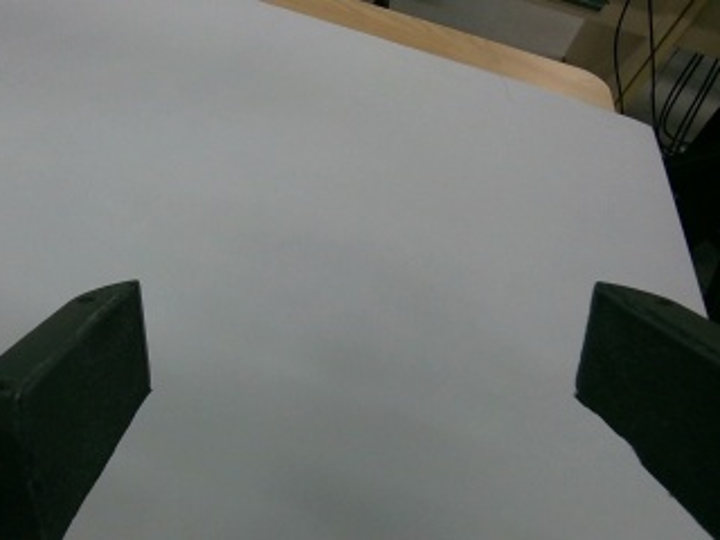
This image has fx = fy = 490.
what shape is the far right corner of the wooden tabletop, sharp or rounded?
it's rounded.
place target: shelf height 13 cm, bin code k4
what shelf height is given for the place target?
13 cm
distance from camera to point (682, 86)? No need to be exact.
About 156cm
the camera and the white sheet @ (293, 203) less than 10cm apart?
No
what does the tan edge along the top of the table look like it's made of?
it looks like light-coloured wood.
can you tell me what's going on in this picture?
two dark gripper fingers are open over an empty, pale-covered table, with some black cables hanging in the background at the top right.
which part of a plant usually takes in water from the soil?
the roots
